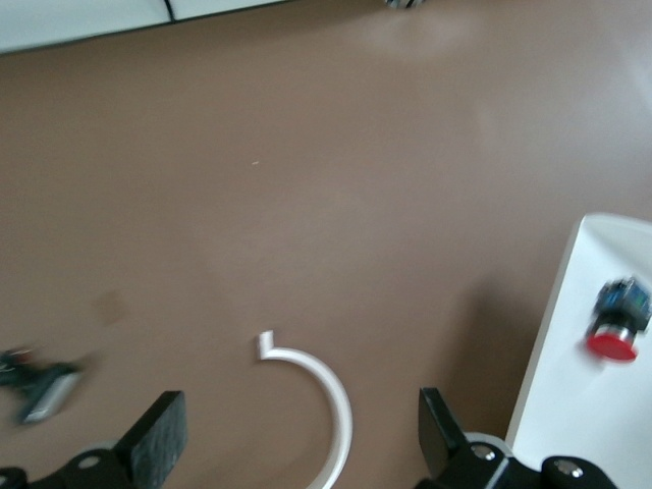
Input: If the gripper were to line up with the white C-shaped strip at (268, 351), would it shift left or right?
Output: Left.
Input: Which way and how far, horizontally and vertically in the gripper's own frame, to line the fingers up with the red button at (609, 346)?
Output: Right: 263 mm, down: 43 mm.
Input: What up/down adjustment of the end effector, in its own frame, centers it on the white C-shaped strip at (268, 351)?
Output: Down: 64 mm.
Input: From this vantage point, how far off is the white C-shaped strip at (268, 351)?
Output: 404 mm.
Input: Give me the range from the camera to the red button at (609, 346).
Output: 353 mm.
